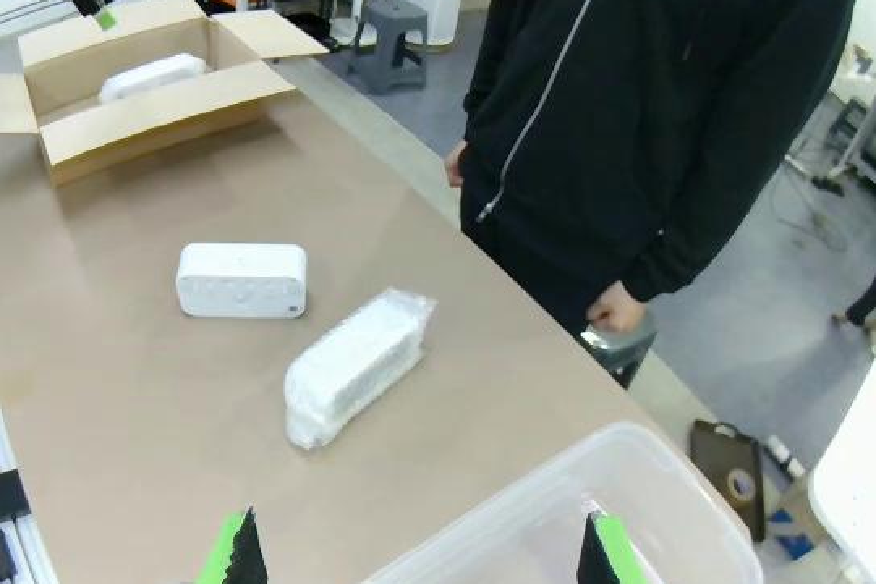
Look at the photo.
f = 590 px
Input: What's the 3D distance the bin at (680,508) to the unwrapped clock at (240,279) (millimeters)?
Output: Straight line: 473 mm.
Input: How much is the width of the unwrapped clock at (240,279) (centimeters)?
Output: 8.0 cm or so.
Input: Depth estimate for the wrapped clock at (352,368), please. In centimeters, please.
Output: Close to 51.2 cm.
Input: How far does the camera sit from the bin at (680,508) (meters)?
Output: The depth is 0.462 m.
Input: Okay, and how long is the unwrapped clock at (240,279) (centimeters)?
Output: 13.7 cm or so.
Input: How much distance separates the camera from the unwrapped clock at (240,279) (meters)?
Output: About 0.579 m from the camera.
